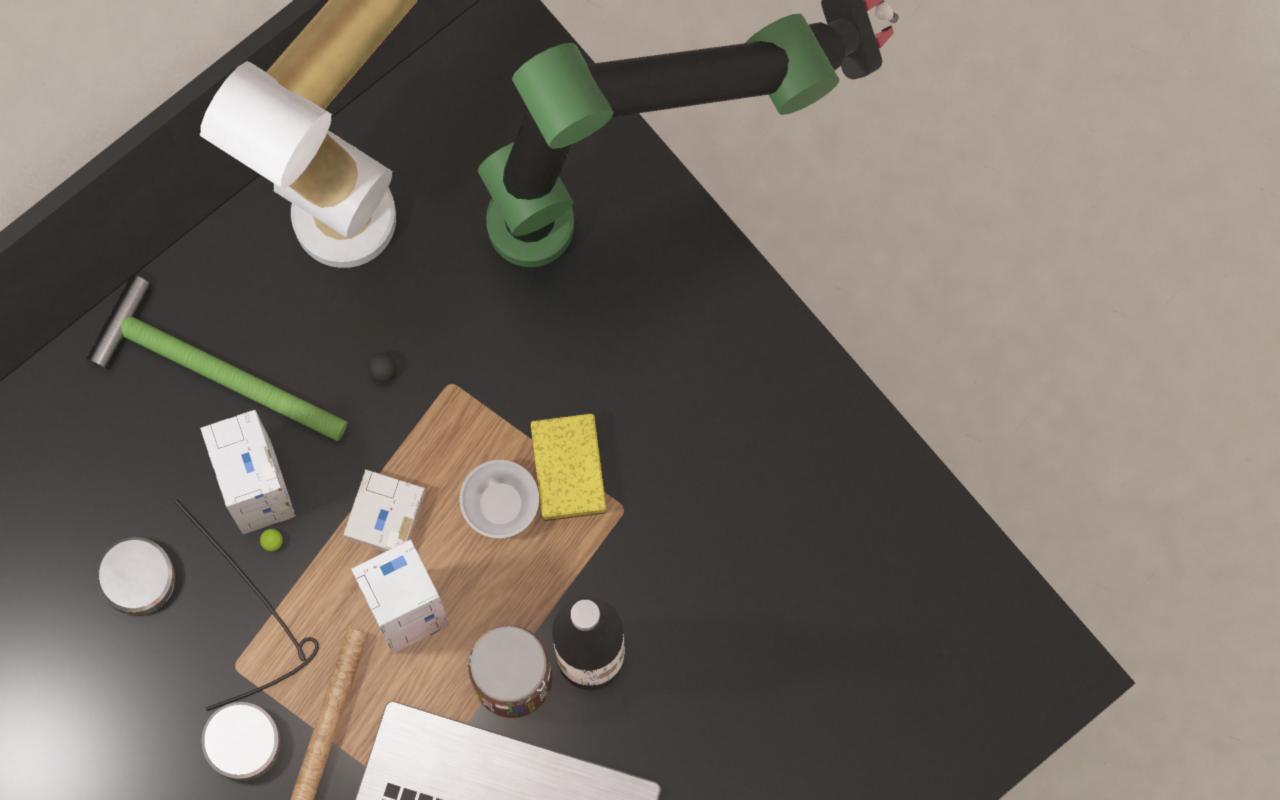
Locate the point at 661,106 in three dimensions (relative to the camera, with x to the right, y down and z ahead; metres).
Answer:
(0.023, -0.310, 4.107)

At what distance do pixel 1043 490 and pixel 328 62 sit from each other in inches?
63.97

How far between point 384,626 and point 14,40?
1.524 m

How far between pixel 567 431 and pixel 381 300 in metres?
0.268

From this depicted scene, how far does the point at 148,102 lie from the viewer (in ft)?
17.566

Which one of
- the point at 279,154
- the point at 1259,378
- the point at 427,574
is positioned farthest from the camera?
the point at 1259,378

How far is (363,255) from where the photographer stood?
4.425 m

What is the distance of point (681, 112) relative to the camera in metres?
5.345

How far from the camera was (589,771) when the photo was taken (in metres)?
4.318

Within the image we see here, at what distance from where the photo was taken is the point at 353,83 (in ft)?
15.443

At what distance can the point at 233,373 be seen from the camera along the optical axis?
4.404m

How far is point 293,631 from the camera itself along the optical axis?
436.6 centimetres

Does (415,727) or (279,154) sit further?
(415,727)

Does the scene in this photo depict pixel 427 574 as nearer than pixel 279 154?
No

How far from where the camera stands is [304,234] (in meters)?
4.428

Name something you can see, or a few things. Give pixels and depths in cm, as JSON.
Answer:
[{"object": "bottle", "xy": [589, 642], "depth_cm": 413.0}, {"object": "bulb", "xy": [885, 13], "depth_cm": 438.5}]

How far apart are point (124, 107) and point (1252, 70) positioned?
1552mm

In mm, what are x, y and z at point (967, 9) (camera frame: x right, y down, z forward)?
(452, -539, 5373)
